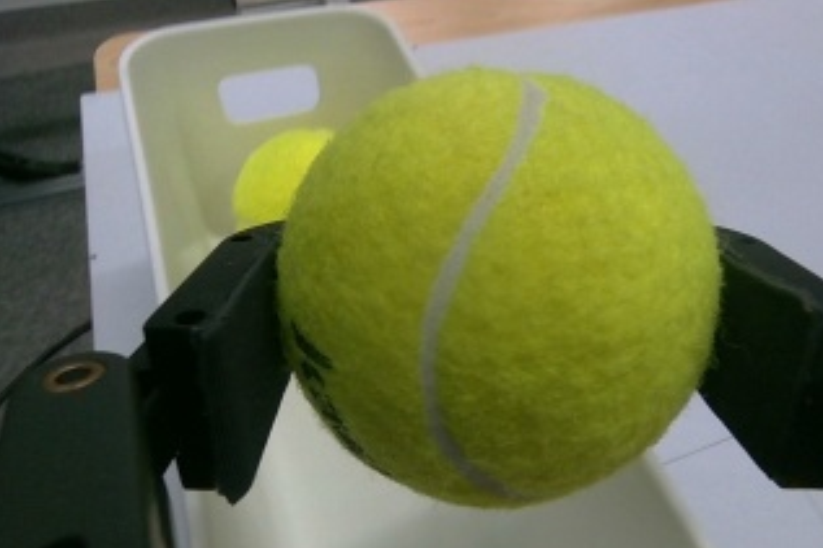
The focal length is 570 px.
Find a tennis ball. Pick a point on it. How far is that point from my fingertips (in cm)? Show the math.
Where the fingertips would meet: pixel (473, 284), depth ≈ 10.8 cm
Tennis ball: pixel (499, 266), depth ≈ 5.6 cm
Ahead = object depth − fingertip depth = 5.6 − 10.8 = -5.2 cm
Right of the fingertips ≈ 0.0 cm
Down from the fingertips ≈ 0.0 cm
Distance = √(ahead² + right² + down²) = √((-5.2)² + 0.0² + 0.0²) = 5.2 cm
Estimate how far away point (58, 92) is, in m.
1.391
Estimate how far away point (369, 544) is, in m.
0.193
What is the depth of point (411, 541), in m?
0.194
